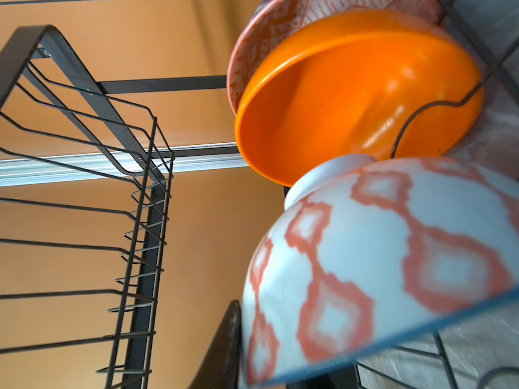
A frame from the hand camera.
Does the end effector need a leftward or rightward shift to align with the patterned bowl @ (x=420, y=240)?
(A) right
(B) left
A
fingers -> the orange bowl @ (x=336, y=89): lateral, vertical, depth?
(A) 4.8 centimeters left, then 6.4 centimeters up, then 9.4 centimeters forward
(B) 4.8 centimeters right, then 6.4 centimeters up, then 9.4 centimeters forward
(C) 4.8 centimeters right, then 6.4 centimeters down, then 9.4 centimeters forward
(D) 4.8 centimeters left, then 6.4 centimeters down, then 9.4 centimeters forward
B
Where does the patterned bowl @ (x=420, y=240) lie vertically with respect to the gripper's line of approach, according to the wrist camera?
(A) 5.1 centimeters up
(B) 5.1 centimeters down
A
